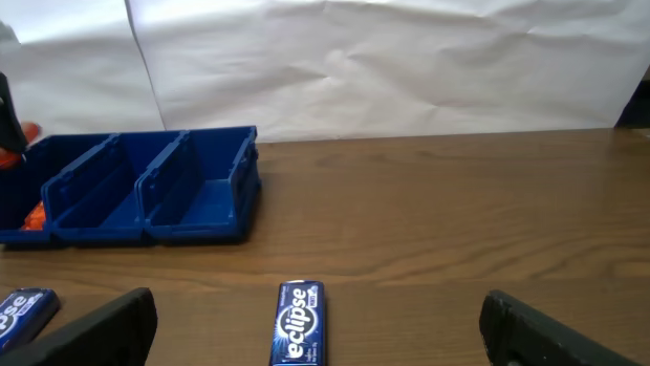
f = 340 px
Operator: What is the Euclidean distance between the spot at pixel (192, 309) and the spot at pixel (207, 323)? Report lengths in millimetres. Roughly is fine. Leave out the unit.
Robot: 24
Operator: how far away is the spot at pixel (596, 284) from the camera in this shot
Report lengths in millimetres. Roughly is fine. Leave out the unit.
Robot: 310
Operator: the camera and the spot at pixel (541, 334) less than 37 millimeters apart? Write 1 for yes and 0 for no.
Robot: 0
